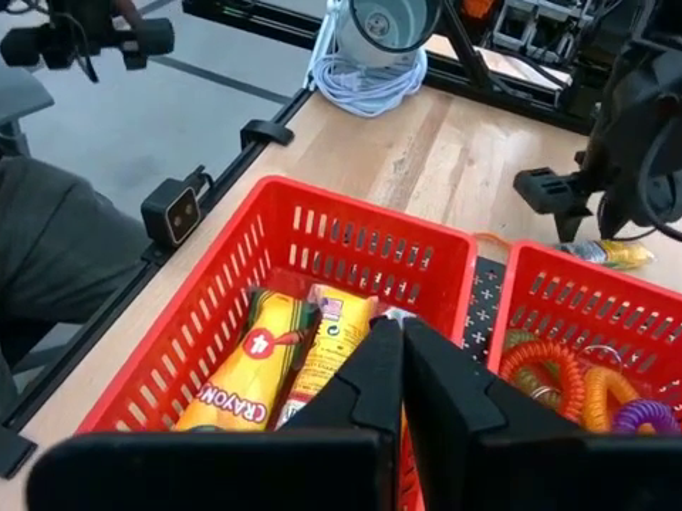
The photo places the surface at x=91, y=171 at a depth of 1.644m.
As the crow flies, the surface at x=630, y=94 to the surface at x=13, y=114 is 0.772m.
Measured from the camera, the surface at x=13, y=114 is 0.670m away.
The surface at x=172, y=234 lies at roughly 0.415m from the camera.
Out of the surface at x=537, y=293 and the surface at x=76, y=138, the one further from the camera is the surface at x=76, y=138.
Relative to the camera, the surface at x=630, y=94 sits at a depth of 0.330m.
From the look of it, the surface at x=97, y=453 is 0.035m from the camera.
